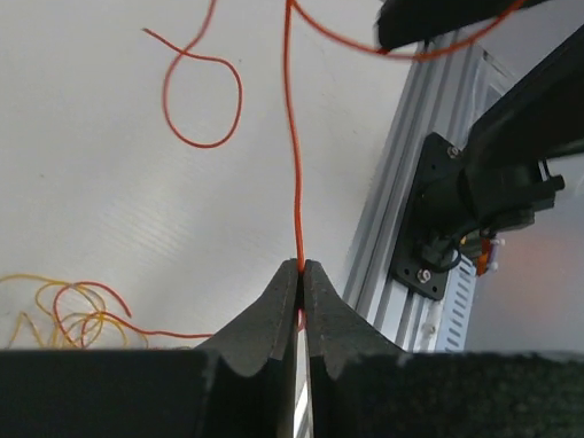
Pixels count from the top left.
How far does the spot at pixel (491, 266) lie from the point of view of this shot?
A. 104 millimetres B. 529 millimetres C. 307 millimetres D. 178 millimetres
B

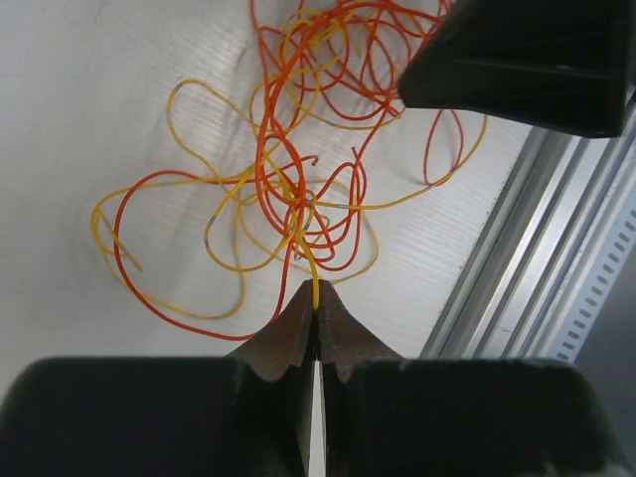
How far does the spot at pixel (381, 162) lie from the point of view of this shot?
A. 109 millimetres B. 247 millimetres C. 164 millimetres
B

